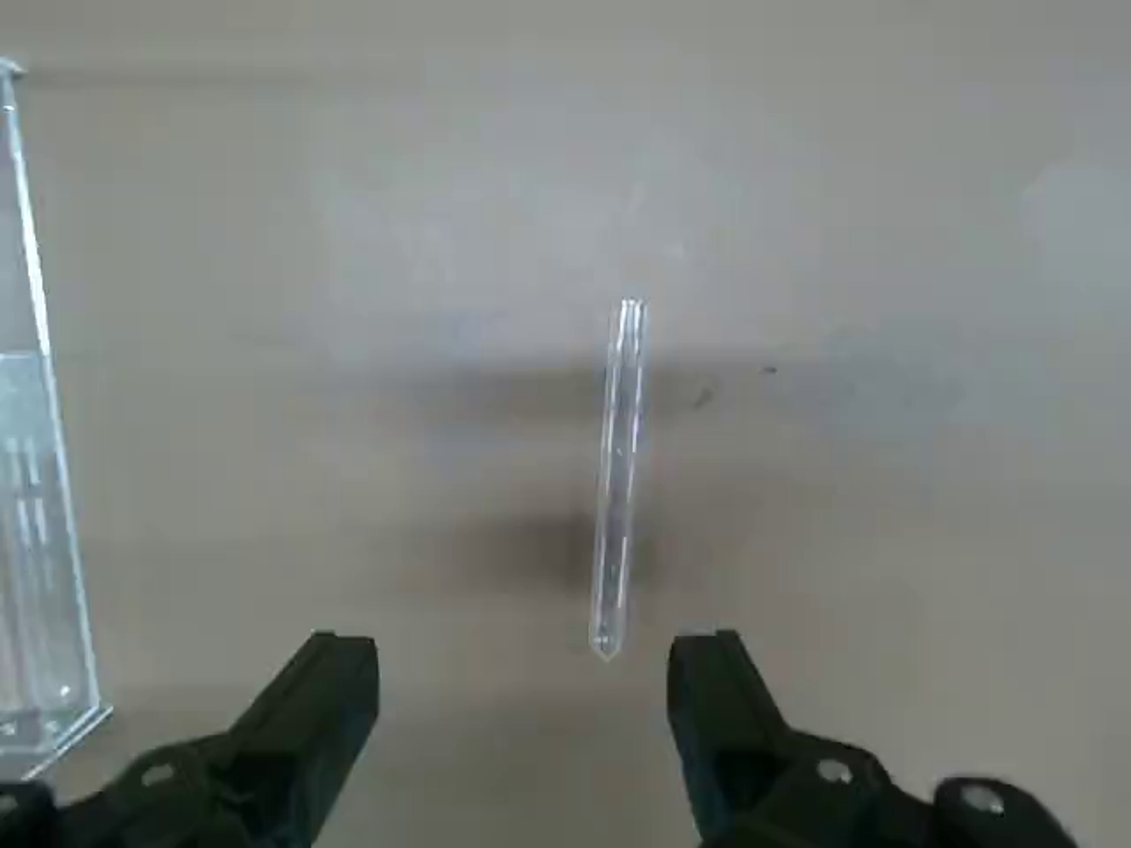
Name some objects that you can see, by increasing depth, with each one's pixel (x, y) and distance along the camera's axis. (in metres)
clear glass test tube: [622, 414], 0.331 m
clear plastic box: [50, 698], 0.348 m

